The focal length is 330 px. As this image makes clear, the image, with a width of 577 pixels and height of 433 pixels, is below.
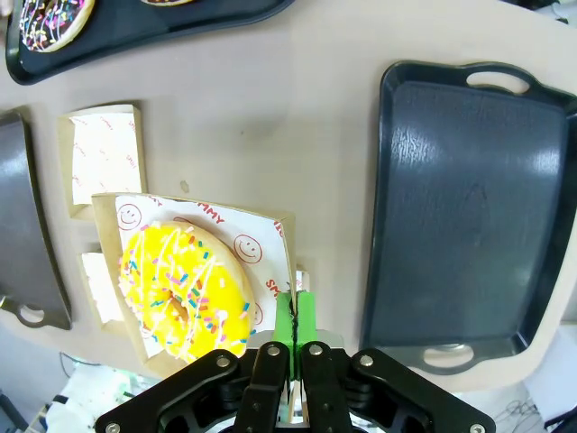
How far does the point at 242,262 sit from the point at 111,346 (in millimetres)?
499

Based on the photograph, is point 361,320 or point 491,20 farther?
point 361,320

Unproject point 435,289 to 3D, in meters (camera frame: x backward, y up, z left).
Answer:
(-0.393, -0.085, -0.186)

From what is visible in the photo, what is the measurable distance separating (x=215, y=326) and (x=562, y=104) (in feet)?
1.445

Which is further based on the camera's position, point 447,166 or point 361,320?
point 361,320

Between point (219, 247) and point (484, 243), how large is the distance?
35.1 centimetres

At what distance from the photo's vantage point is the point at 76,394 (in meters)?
0.587

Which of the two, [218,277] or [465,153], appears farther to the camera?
[465,153]

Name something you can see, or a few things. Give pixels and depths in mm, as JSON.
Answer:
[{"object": "yellow sprinkled donut", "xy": [185, 290], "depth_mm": 150}, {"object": "paper-lined box", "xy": [254, 238], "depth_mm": 148}]

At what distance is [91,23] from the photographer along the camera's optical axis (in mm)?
303

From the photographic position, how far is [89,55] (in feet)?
1.053

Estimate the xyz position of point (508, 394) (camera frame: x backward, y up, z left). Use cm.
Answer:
(-155.2, -108.2, -137.0)

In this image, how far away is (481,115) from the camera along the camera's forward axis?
0.313 metres

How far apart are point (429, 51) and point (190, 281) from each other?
325 millimetres

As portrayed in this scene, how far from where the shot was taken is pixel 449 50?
0.966ft

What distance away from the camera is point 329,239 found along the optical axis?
1.267ft

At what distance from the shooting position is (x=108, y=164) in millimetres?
375

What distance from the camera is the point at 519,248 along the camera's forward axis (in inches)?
14.27
